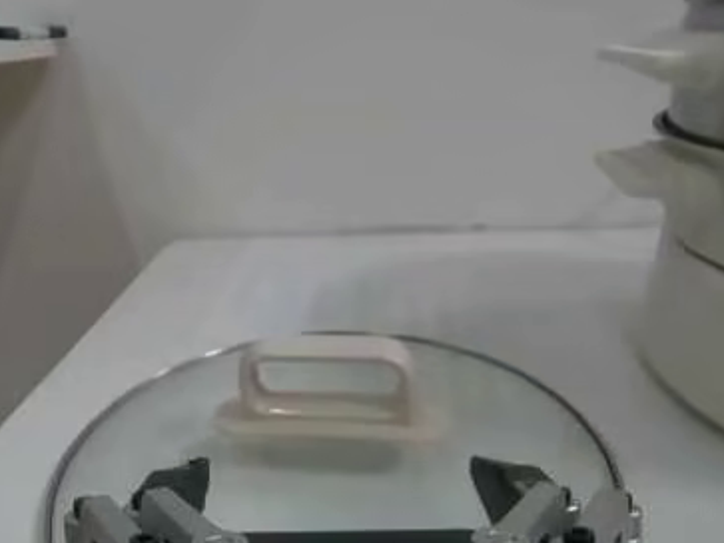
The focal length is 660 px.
What's farther from the viewpoint: the surface at <641, 446> or the surface at <519, 352>?
Answer:
It's the surface at <519, 352>.
Tell me the distance between the camera and the surface at <565, 410>. (Unit: m) A rough figure will do.
Answer:
0.37 m from the camera.
Let me know the depth of the surface at <439, 472>. (Unit: m) A rough figure will do.
Answer:
Depth: 0.33 m.
Which one's further back, the surface at <266, 94> or the surface at <563, 418>?
Answer:
Probably the surface at <266, 94>.
